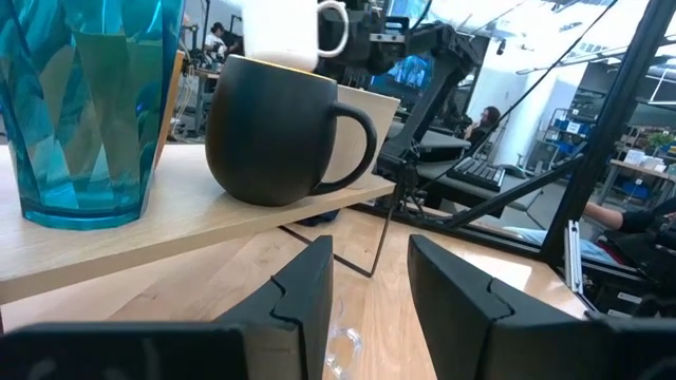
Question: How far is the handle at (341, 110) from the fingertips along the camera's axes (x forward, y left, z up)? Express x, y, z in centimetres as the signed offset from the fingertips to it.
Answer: (15.3, 0.9, 8.4)

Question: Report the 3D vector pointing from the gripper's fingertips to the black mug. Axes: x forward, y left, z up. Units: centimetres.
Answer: (12.6, 5.3, 7.8)

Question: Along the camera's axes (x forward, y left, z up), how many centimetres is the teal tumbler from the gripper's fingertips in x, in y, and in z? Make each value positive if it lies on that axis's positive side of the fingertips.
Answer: (5.3, 13.1, 8.9)

